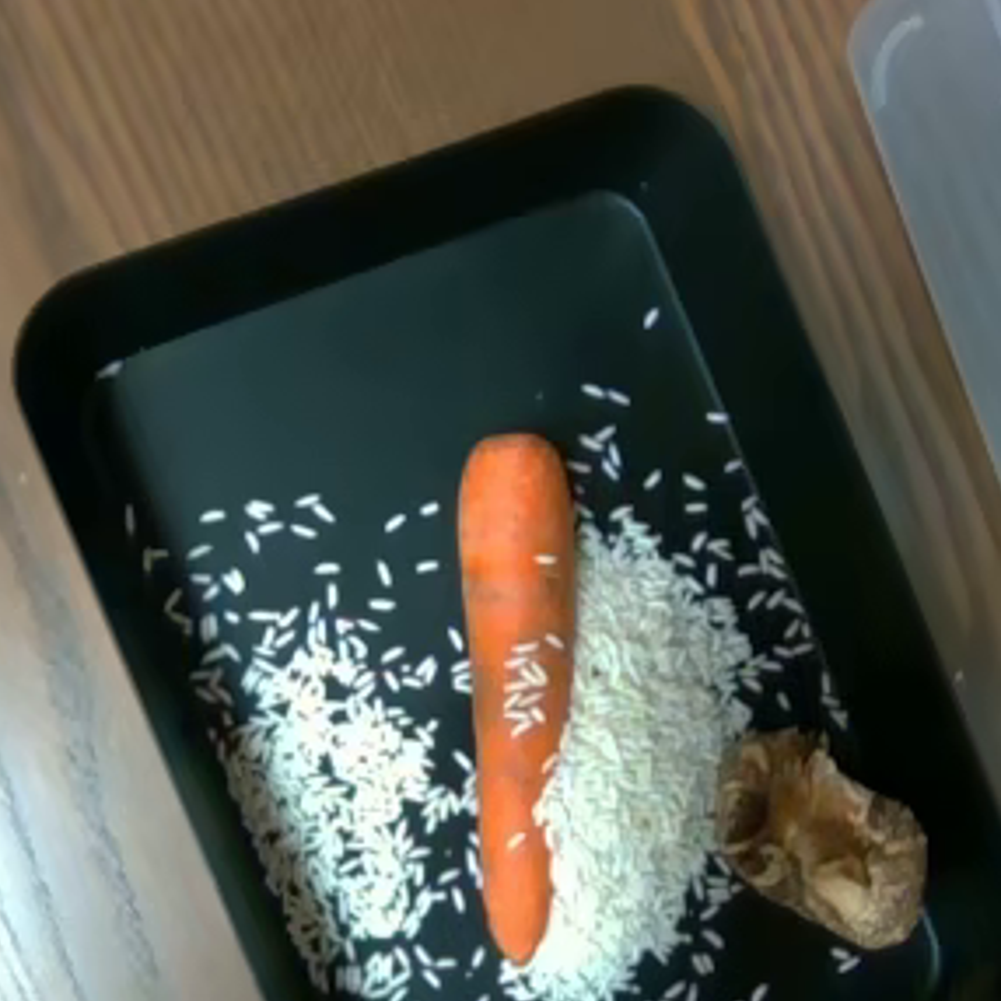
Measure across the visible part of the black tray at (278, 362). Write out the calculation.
Real size ≈ 19.6 cm
Opposite edges: (201, 836), (894, 552)
Size in pixels = √((894 - 201)² + (836 - 552)²) = 749 px
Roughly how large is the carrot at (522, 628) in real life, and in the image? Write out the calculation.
Real size ≈ 13.2 cm
Opposite edges: (511, 435), (540, 938)
Size in pixels = √((540 - 511)² + (938 - 435)²) = 504 px
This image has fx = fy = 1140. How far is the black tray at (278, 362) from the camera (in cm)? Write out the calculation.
Depth = focal length × real size / size in pixels = 1140 × 19.6 / 749 = 29.8 cm
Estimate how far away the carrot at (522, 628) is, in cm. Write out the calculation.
Depth = focal length × real size / size in pixels = 1140 × 13.2 / 504 = 29.9 cm
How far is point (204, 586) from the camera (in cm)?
30.3
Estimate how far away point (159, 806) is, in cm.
30.1
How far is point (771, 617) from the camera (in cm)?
32.1
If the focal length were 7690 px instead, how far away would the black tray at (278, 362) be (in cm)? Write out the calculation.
Depth = focal length × real size / size in pixels = 7690 × 19.6 / 749 = 201.2 cm
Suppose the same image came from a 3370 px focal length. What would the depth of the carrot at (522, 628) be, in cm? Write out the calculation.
Depth = focal length × real size / size in pixels = 3370 × 13.2 / 504 = 88.3 cm
